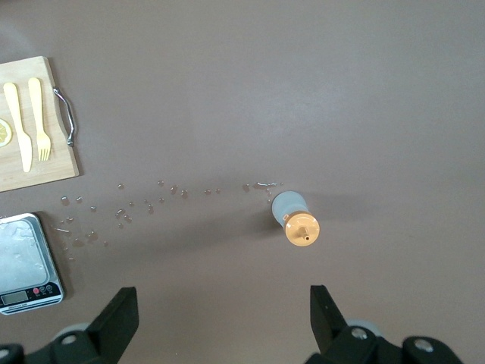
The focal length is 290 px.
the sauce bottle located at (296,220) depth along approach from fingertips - 28.3 cm
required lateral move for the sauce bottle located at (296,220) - right
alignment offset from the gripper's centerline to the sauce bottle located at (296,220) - 9.4 cm to the right; 3.0 cm down
